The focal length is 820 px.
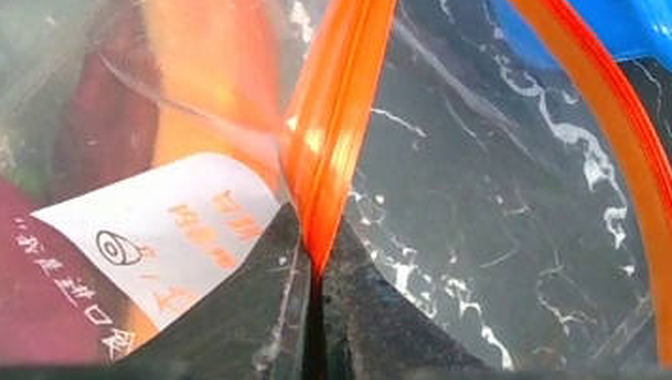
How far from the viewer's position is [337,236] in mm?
125

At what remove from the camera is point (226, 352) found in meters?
0.084

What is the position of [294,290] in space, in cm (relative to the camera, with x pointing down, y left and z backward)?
(1.2, 0.5, -10.4)

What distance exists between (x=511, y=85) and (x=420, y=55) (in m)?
0.059

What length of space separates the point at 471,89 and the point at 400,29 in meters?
0.052

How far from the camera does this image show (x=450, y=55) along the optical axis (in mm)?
434

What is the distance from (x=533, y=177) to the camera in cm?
44.9

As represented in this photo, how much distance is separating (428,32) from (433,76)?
0.024 meters

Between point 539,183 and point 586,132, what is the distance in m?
0.048

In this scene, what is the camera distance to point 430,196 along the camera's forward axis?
1.373 feet

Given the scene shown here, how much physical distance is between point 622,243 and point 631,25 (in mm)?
167

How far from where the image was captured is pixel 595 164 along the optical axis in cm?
47.0

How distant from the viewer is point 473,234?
1.405 feet

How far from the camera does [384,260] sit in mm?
403

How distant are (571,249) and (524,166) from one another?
0.176 ft

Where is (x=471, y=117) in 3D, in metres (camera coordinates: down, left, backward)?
(-0.039, -0.072, -0.435)

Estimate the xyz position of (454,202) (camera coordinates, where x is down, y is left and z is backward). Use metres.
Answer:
(0.006, -0.061, -0.425)

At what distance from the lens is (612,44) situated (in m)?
0.371
